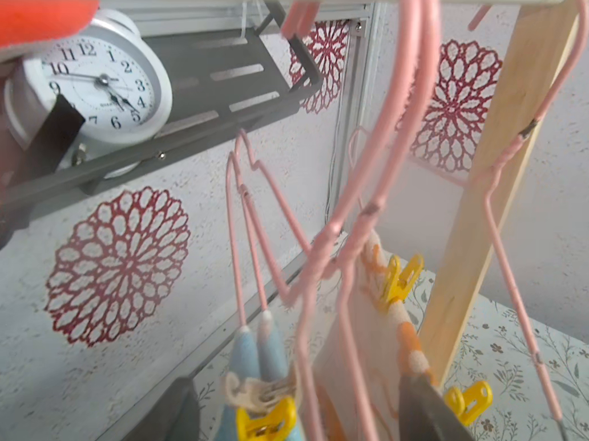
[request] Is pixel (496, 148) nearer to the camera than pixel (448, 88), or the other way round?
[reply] Pixel (496, 148) is in front.
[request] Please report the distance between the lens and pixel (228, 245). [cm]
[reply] It's about 57.3 centimeters away.
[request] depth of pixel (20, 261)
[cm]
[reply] 33.4 centimeters, roughly.
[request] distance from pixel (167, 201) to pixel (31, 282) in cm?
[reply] Roughly 14.6 centimeters in a straight line.
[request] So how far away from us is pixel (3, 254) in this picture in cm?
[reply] 31.8 centimeters or so.
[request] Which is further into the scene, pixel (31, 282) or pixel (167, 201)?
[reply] That's pixel (167, 201).
